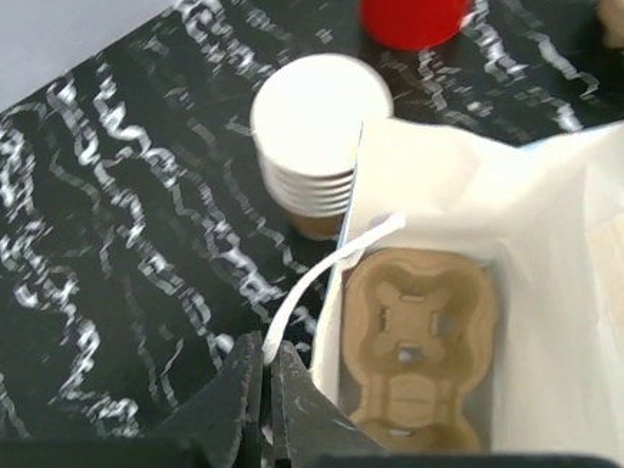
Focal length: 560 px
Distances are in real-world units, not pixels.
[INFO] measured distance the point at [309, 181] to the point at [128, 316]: 22.8 cm
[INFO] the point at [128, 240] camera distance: 51.2 cm
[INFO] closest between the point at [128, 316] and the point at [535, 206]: the point at [535, 206]
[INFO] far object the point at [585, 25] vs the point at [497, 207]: the point at [585, 25]
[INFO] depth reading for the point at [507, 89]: 54.8 cm
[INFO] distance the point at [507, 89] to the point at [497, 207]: 33.1 cm
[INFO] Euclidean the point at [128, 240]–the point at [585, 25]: 48.4 cm
